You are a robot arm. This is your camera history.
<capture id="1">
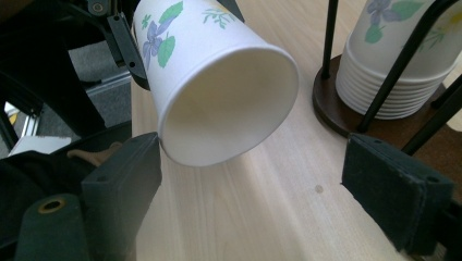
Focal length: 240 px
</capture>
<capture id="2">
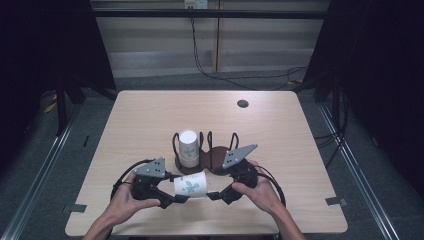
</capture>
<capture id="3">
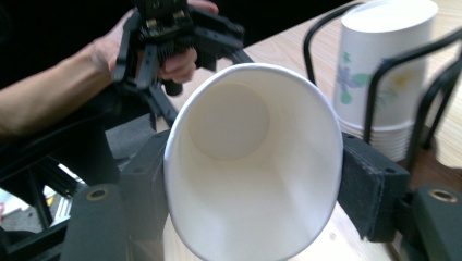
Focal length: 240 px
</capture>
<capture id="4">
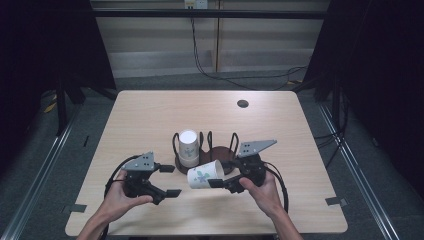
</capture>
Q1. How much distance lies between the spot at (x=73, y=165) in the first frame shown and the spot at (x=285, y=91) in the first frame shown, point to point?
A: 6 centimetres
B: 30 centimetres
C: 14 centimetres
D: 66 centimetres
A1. B: 30 centimetres

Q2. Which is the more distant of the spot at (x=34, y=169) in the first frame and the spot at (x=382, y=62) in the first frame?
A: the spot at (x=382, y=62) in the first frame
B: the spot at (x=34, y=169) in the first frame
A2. B: the spot at (x=34, y=169) in the first frame

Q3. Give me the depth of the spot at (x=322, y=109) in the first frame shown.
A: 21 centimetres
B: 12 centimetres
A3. A: 21 centimetres

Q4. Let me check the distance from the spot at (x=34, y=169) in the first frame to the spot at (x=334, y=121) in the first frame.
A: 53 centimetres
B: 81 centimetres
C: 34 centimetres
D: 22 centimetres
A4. C: 34 centimetres

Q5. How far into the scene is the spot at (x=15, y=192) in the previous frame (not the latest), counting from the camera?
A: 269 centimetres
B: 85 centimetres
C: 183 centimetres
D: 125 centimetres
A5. D: 125 centimetres

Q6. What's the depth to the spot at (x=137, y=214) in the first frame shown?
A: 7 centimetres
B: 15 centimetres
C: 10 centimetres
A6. A: 7 centimetres

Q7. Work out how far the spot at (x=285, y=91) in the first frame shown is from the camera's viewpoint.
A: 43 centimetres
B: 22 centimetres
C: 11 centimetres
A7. C: 11 centimetres

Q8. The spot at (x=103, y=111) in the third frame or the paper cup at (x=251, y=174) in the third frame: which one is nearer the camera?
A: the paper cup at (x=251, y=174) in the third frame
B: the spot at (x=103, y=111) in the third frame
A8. A: the paper cup at (x=251, y=174) in the third frame

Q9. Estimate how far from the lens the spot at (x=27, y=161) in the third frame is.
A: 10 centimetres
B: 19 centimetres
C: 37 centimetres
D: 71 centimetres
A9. C: 37 centimetres

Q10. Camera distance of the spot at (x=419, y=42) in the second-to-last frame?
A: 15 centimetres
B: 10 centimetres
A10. A: 15 centimetres

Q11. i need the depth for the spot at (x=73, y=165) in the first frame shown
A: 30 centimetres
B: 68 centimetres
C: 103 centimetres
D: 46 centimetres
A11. A: 30 centimetres

